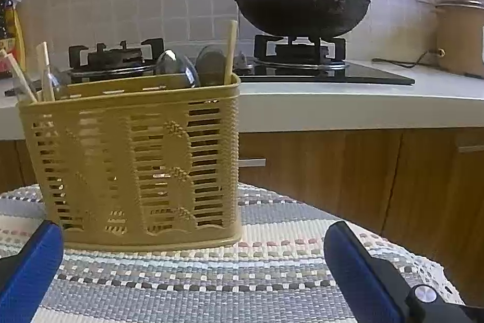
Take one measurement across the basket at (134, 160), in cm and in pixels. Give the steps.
Actual size ≈ 16.2 cm
Edge pixels: (128, 78), (133, 250)
Size in pixels = sqrt((133 - 128)^2 + (250 - 78)^2) = 172 px
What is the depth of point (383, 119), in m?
0.394
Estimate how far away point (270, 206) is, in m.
0.329
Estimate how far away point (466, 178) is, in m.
0.444
